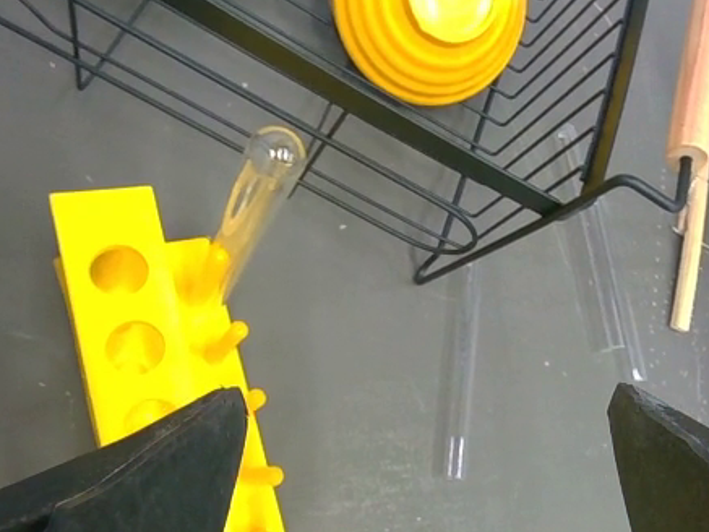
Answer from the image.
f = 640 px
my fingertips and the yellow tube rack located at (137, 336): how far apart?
The yellow tube rack located at (137, 336) is 153 mm away.
